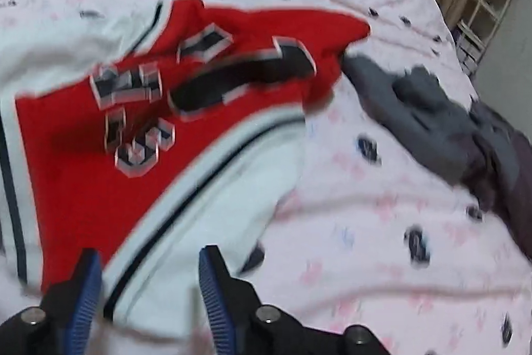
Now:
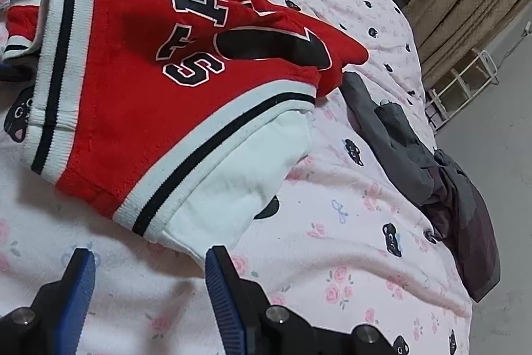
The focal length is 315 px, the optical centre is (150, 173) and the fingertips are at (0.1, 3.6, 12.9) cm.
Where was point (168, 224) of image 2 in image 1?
[131, 313]
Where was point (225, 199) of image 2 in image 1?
[188, 277]
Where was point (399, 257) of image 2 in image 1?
[425, 266]
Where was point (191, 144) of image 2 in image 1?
[142, 237]
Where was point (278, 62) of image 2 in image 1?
[245, 97]
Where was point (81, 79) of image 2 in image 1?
[34, 206]
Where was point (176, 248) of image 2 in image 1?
[145, 329]
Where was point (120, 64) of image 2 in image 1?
[64, 179]
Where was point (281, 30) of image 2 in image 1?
[242, 58]
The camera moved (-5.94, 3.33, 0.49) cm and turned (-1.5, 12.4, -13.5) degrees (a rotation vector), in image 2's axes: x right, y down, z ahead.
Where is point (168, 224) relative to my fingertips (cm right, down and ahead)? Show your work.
Match in image 1: (131, 313)
Lens distortion: small
Without the rotation = (131, 313) rotated by (1.5, -12.4, 13.5) degrees = (29, 293)
Disparity in x = 29 − 168 = -139 px
Pixels from centre = 29 − 150 = -121 px
Depth = (focal length × move right − pixels from centre × move ahead) / disparity = (315 × (-5.94) − (-121) × 0.49) / (-139) = (-1871.1 − (-59.29)) / (-139) = -1811.81 / (-139) = 13.0 cm
Right of the camera = (x − centre x) × depth / focal length = (168 − 150) × 13.0 / 315 = 0.7 cm
Down from the camera = (y − centre y) × depth / focal length = (224 − 173) × 13.0 / 315 = 2.1 cm
Offset = (right, down, depth) − fingertips = (0.7, 2.1, 13.0) − (0.1, 3.6, 12.9) = (0.6, -1.5, 0.1) cm
Is that point where the fingertips would close? maybe
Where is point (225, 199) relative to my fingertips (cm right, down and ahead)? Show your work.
Match in image 1: (188, 277)
Lens distortion: small
Without the rotation = (188, 277) rotated by (1.5, -12.4, 13.5) degrees = (96, 266)
Disparity in x = 96 − 225 = -129 px
Pixels from centre = 96 − 150 = -54 px
Depth = (focal length × move right − pixels from centre × move ahead) / disparity = (315 × (-5.94) − (-54) × 0.49) / (-129) = (-1871.1 − (-26.46)) / (-129) = -1844.64 / (-129) = 14.3 cm
Right of the camera = (x − centre x) × depth / focal length = (225 − 150) × 14.3 / 315 = 3.4 cm
Down from the camera = (y − centre y) × depth / focal length = (199 − 173) × 14.3 / 315 = 1.2 cm
Offset = (right, down, depth) − fingertips = (3.4, 1.2, 14.3) − (0.1, 3.6, 12.9) = (3.3, -2.4, 1.4) cm
Is that point where the fingertips would close? no
